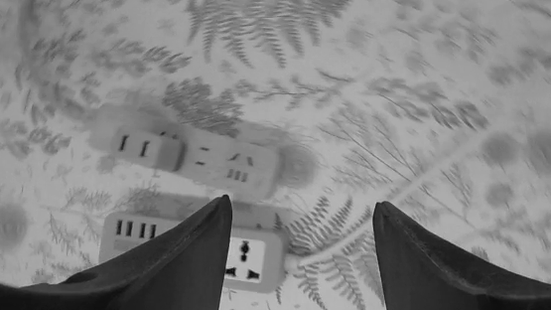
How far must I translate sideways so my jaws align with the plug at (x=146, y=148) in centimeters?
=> Left: 12.1cm.
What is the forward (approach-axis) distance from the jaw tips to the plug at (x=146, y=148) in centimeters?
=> 11.4cm.
